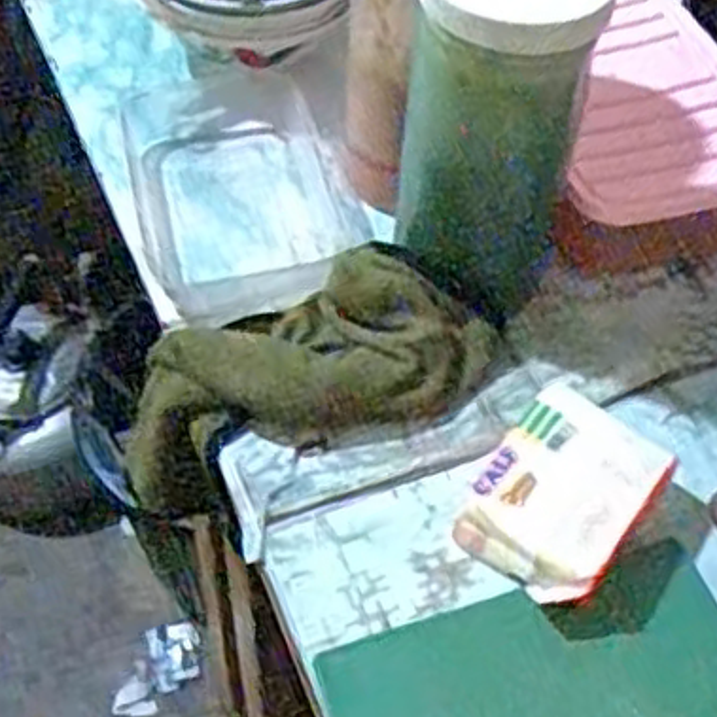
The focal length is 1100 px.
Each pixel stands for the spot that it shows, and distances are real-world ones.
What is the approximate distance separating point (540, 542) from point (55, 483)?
905 millimetres

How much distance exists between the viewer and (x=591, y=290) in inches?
24.05

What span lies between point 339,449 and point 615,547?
0.146 meters

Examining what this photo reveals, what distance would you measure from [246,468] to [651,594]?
204 mm

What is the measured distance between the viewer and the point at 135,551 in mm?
1332

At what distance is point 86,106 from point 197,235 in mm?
150

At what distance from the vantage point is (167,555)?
1.319 metres

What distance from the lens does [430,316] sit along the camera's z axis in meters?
0.588

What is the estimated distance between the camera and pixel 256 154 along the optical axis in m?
0.718

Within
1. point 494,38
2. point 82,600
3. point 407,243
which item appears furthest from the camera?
point 82,600

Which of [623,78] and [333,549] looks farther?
[623,78]

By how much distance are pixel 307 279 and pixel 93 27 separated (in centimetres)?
28.1

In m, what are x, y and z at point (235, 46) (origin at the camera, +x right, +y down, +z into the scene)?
(-0.080, -0.203, 0.703)

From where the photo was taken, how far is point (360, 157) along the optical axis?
68.2 centimetres

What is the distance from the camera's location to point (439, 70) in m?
0.511

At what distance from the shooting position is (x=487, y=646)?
51.8 centimetres

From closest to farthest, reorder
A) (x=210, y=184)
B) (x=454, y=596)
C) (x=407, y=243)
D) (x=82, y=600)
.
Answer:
(x=454, y=596) < (x=407, y=243) < (x=210, y=184) < (x=82, y=600)

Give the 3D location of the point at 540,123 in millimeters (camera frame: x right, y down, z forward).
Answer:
(87, -113, 521)

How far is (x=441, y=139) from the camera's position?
0.544 m

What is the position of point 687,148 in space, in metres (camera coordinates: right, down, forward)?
(0.192, -0.122, 0.632)

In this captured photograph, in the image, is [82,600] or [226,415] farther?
[82,600]

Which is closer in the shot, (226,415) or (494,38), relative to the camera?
(494,38)

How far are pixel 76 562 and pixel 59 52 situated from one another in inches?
28.30
